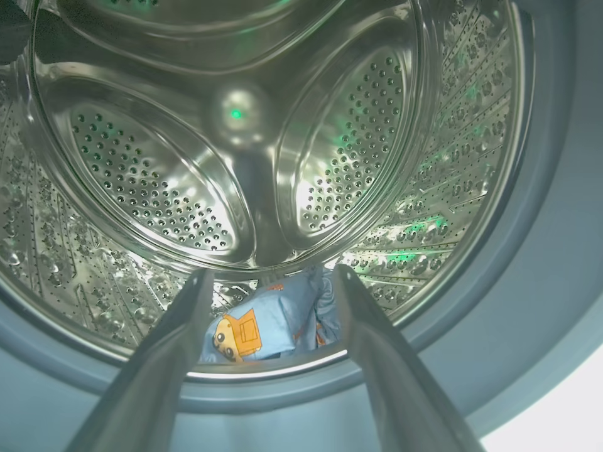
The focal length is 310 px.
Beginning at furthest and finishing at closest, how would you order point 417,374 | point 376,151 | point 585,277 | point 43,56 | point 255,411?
point 376,151, point 43,56, point 255,411, point 585,277, point 417,374

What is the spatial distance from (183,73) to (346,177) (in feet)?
0.858

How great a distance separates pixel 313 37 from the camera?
0.381 m

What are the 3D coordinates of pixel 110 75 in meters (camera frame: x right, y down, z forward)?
(-0.234, -0.187, 0.369)

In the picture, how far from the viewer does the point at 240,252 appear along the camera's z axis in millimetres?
473

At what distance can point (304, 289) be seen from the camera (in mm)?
330

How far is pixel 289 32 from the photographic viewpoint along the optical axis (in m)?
0.375

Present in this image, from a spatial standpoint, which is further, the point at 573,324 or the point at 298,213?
the point at 298,213

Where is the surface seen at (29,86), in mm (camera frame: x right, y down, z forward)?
(-301, -156, 321)

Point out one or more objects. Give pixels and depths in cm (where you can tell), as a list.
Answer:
- clothes (262, 327): 28.8 cm
- grey-blue gasket (570, 220)
- steel drum (143, 182)

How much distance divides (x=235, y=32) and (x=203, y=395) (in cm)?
38.6

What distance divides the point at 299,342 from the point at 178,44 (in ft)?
1.203

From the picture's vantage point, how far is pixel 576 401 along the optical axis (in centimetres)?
16.7

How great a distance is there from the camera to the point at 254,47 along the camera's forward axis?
1.241ft

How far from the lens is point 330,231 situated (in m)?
0.500

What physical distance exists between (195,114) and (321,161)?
18.4cm

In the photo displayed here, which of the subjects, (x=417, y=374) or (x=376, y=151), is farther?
(x=376, y=151)

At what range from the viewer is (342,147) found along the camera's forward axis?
0.450 m
